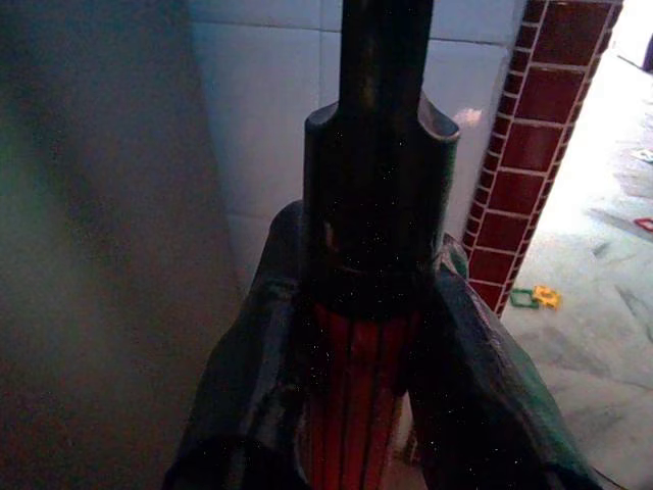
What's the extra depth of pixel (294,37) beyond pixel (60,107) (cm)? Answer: 13.8 centimeters
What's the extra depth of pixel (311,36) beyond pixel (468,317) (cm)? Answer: 30.1 centimeters
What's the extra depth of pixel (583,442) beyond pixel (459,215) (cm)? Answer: 38.3 centimeters
